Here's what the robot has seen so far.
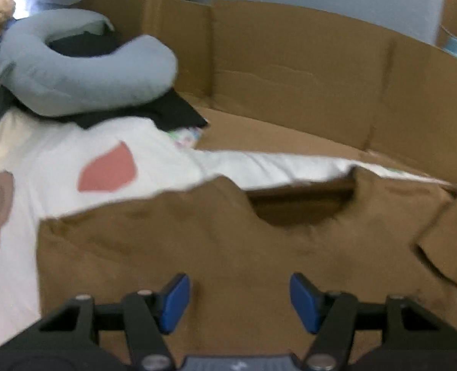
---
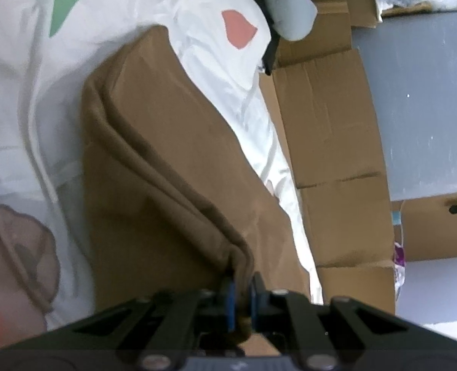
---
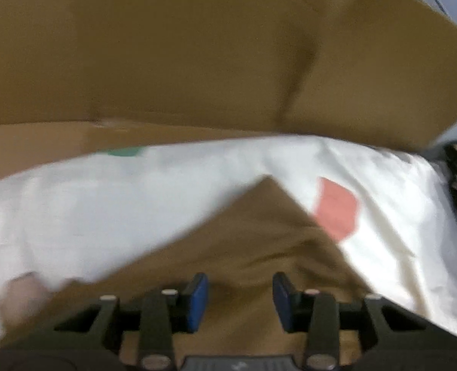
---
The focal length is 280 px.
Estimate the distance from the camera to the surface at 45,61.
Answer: 228 mm.
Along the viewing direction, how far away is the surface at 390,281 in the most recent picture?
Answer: 216 mm.
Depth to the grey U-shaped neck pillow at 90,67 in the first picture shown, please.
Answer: 315 mm.
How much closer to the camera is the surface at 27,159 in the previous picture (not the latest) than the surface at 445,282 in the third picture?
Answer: 72 mm.
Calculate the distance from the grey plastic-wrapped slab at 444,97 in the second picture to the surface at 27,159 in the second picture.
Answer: 737 mm.
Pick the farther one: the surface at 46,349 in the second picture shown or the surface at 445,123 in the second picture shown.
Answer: The surface at 445,123 in the second picture shown.
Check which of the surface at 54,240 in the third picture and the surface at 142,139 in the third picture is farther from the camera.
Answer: The surface at 142,139 in the third picture.
